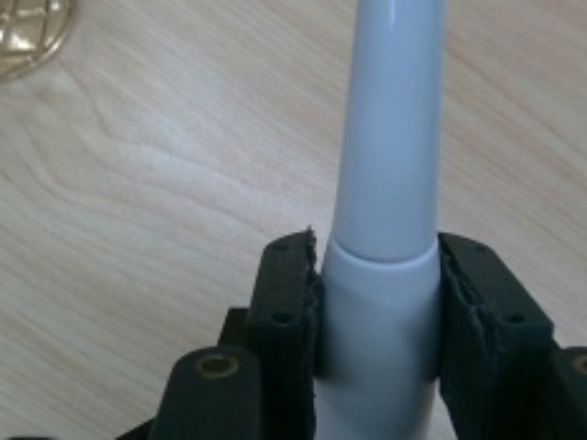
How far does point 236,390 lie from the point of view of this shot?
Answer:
approx. 66 mm
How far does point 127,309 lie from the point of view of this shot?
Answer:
approx. 197 mm
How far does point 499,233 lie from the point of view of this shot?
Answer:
approx. 203 mm
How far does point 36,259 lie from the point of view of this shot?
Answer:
approx. 201 mm
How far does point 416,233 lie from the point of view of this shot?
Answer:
approx. 84 mm
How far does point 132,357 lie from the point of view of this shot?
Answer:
approx. 194 mm
